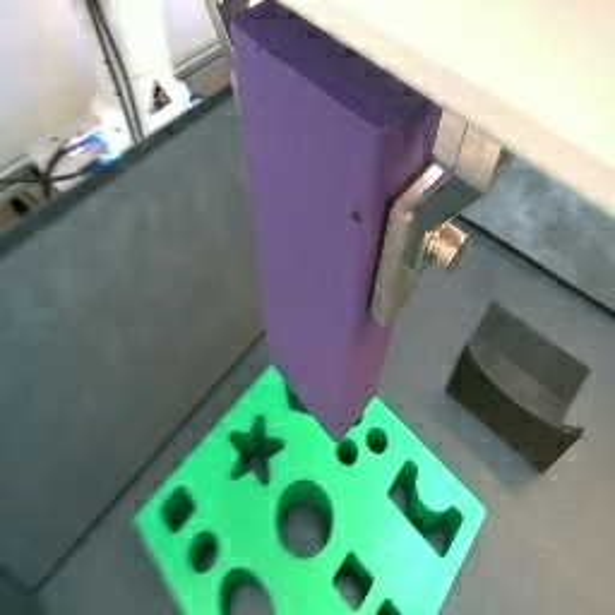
which one is more distant pixel (56, 135) or pixel (248, 80)
Pixel (56, 135)
Please tell me the depth of pixel (431, 246) as seen from the camera. A rough figure will do.
Around 0.12 meters
Check which of pixel (349, 80) and pixel (215, 448) is farther from the camera.
Pixel (215, 448)
Report the depth value at pixel (308, 63). A rough figure will do.
Around 0.11 meters
What is the direct line distance between pixel (308, 63) and pixel (431, 246)? A rough figure will do.
Around 0.06 meters
Pixel (311, 183) is how far from the camera? A rough figure will do.
Around 0.13 meters
